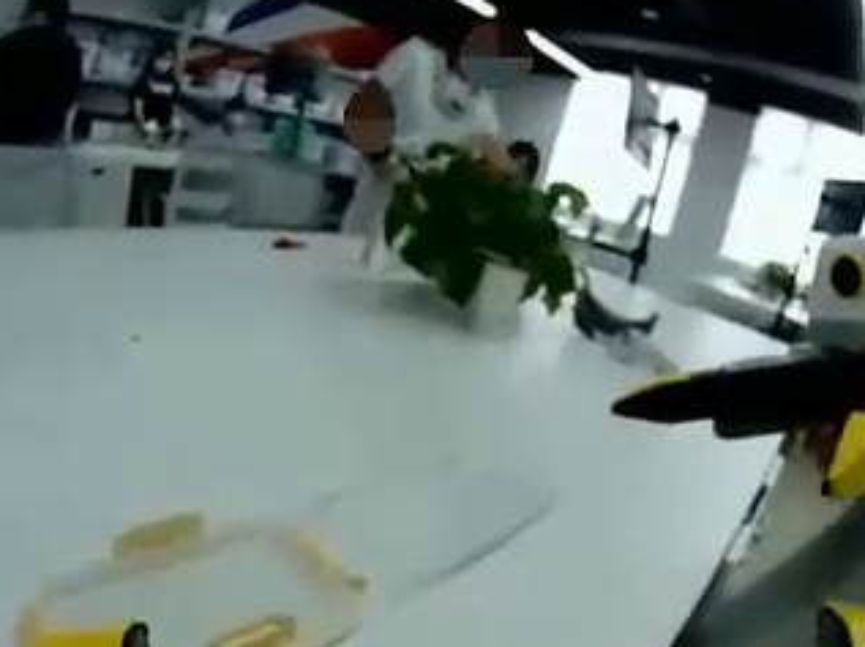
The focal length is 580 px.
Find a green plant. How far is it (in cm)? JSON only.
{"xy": [462, 217], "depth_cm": 89.3}
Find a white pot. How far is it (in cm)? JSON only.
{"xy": [492, 312], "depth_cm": 93.6}
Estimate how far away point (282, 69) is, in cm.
413.7
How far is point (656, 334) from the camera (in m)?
1.321
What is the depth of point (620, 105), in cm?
530.9
